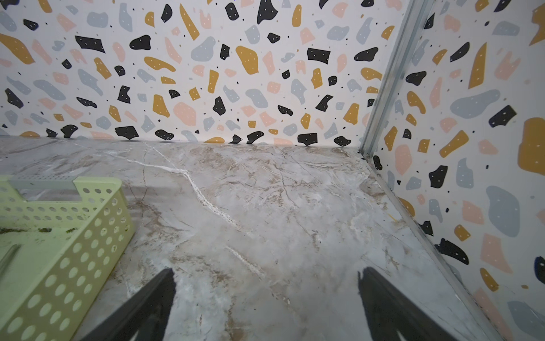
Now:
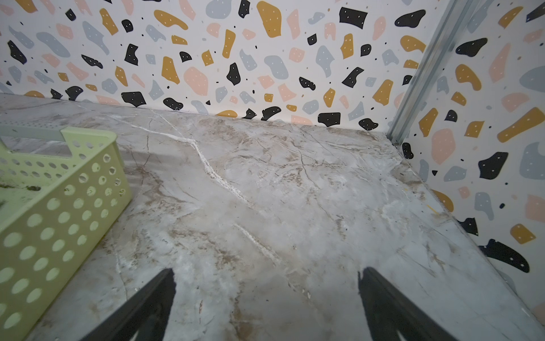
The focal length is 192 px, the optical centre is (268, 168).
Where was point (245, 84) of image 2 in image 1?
[230, 113]
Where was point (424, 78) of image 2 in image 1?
[384, 100]
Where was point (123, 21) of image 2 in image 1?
[116, 67]
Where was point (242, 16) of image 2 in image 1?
[223, 58]
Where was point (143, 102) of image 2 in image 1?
[136, 135]
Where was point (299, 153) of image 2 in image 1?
[280, 175]
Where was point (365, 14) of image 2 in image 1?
[329, 52]
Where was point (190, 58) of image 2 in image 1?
[178, 94]
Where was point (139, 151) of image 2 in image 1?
[137, 186]
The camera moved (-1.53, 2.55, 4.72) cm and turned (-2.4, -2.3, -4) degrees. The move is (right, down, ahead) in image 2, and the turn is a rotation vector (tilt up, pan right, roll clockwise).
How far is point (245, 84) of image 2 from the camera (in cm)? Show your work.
In image 1: (230, 113)
Lens distortion: small
With the camera's turn undone = (230, 113) rotated by (2.4, 2.3, 4) degrees = (242, 102)
Disparity in y = 102 - 84 = 18 px
Pixels from centre = 102 - 168 = -66 px
Depth = (focal length * move down - pixels from centre * move ahead) / disparity = (192 * 2.55 - (-66) * 4.72) / 18 = (489.6 - (-311.52)) / 18 = 801.12 / 18 = 44.5 cm
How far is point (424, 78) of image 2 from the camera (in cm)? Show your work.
In image 1: (384, 100)
Lens distortion: small, but non-square pixels can throw off triangulation
Depth: about 39.3 cm
